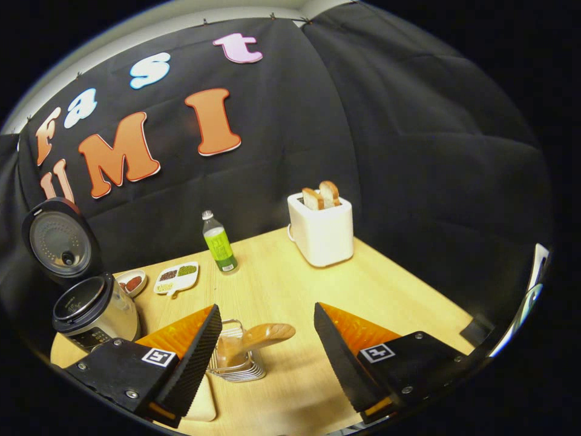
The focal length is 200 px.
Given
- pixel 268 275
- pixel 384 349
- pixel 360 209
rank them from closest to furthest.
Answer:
1. pixel 384 349
2. pixel 268 275
3. pixel 360 209

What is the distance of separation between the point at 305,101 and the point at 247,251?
71.9cm

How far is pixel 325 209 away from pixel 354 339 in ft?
1.134

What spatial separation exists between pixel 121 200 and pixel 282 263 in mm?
689

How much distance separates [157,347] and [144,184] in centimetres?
74.5

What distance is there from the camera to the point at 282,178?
29.94 inches

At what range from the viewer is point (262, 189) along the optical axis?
752mm

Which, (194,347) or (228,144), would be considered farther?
(228,144)

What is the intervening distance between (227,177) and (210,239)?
0.324 meters

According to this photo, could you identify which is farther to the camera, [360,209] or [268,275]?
[360,209]

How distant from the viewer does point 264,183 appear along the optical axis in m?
0.746

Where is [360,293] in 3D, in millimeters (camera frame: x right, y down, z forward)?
(148, 171, 351)

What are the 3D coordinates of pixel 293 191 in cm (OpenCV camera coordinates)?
(1.5, -12.2, 78.9)

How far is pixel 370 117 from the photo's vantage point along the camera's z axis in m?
0.631

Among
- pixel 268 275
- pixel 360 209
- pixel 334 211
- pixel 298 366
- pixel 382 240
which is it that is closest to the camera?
pixel 298 366

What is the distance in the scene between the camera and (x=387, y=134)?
0.609 metres

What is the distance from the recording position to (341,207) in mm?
417

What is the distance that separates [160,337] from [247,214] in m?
0.707

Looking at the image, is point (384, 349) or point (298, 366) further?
point (298, 366)

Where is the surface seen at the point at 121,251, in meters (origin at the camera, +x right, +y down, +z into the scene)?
(-0.754, 0.171, 0.614)

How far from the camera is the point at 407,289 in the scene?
0.318m

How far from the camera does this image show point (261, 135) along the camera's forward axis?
2.218 feet

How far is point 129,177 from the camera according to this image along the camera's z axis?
0.540 m
